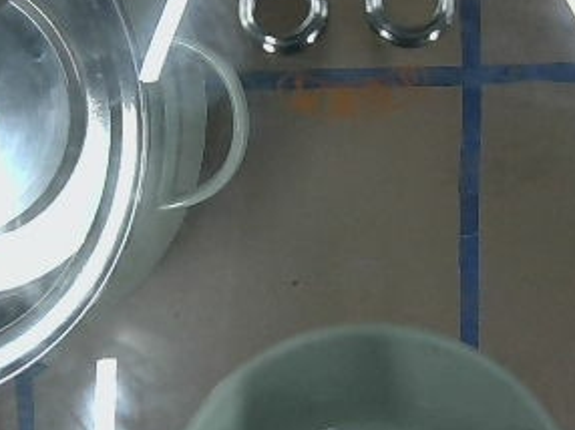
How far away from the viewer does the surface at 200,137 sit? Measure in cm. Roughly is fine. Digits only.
40
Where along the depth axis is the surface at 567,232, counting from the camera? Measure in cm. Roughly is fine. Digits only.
48
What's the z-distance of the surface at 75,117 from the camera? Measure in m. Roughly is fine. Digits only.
0.44
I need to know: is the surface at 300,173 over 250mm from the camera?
Yes.
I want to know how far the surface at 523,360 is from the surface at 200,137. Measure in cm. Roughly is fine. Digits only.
22
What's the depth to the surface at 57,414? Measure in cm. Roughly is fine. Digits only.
45
